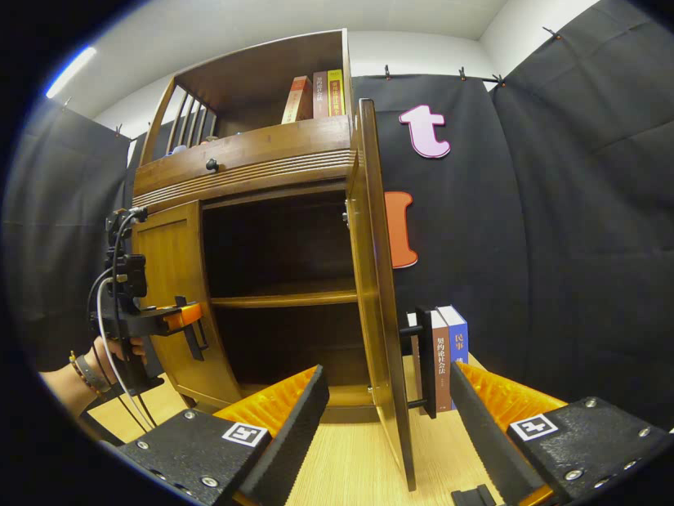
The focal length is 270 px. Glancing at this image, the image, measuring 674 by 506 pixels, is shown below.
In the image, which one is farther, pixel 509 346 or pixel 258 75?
pixel 509 346

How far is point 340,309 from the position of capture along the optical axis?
30.59 inches

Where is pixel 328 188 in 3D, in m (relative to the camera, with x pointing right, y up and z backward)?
(-0.014, 0.110, -0.384)

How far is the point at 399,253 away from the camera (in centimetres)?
78.7

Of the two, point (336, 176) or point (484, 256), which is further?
point (484, 256)

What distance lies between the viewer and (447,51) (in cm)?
81.4

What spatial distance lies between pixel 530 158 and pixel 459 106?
0.359 meters

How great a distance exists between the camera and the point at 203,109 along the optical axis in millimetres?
678

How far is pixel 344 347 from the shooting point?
780mm

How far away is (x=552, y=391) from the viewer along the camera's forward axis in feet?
1.852

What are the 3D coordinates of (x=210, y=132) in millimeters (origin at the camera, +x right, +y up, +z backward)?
(-456, 456, -740)

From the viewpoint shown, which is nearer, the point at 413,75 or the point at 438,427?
the point at 438,427

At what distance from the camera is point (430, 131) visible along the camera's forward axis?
78.8 centimetres

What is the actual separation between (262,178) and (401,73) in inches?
35.48

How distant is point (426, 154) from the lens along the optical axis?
2.589 ft

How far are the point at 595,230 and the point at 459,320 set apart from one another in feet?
1.758

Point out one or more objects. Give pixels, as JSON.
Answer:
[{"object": "wooden floor", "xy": [350, 476]}]

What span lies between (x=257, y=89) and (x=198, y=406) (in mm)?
1017
